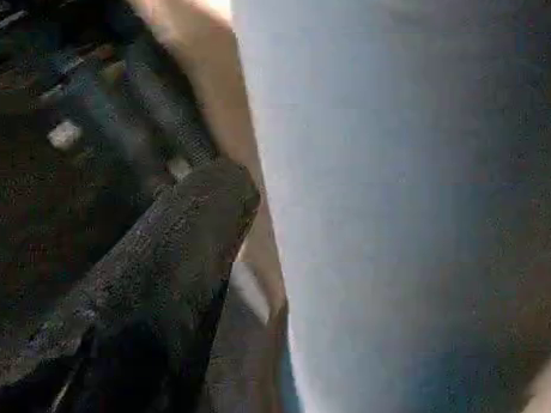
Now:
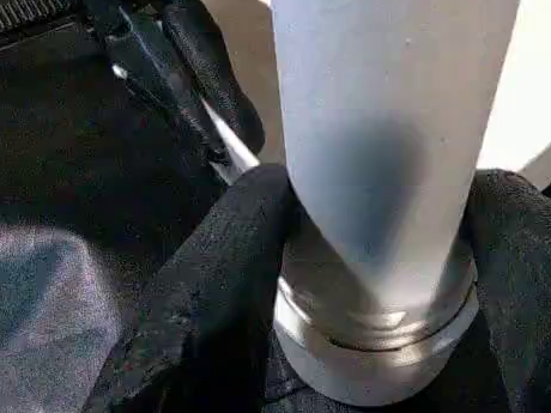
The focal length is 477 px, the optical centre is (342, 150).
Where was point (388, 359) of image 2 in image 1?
out of view
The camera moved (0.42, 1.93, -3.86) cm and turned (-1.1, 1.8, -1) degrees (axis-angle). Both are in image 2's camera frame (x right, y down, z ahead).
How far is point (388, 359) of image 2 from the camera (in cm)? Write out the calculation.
In image 1: out of view, so can't triangulate
Estimated depth ~ 11.1 cm
